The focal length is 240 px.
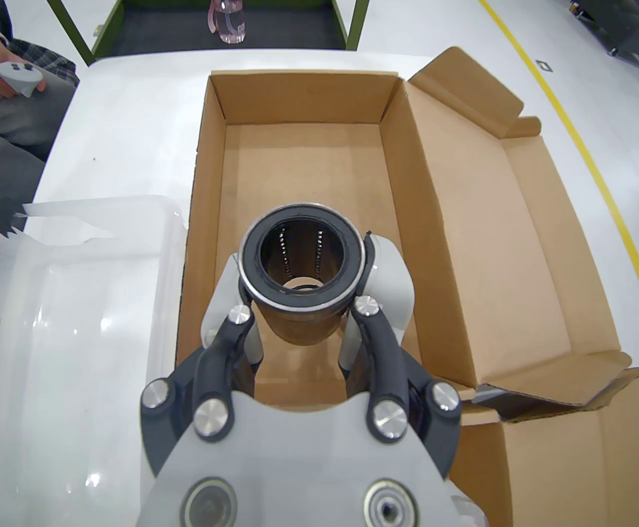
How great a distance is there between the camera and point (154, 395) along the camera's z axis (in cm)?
6.6

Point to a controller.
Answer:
(20,79)

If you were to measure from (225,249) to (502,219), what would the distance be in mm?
306

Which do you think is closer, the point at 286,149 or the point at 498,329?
the point at 498,329

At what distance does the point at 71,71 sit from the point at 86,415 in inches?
30.26

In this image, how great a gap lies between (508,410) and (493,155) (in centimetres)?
30.0

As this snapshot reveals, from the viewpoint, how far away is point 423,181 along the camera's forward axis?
0.741 feet

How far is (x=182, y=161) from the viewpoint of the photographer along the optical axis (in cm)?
28.7

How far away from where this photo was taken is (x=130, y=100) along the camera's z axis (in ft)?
1.03

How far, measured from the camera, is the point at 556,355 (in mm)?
226

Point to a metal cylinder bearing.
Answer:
[301, 259]

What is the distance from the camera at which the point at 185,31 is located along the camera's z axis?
2.091 feet

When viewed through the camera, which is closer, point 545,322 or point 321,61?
point 545,322

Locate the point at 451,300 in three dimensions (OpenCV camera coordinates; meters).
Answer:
(0.112, 0.038, 0.189)

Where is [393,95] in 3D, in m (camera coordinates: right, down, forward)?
(0.095, -0.186, 0.273)

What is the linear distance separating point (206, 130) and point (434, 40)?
75.43 inches

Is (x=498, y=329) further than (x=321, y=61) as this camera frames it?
No

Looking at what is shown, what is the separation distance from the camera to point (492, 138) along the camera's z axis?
324mm

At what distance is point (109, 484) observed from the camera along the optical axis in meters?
0.18
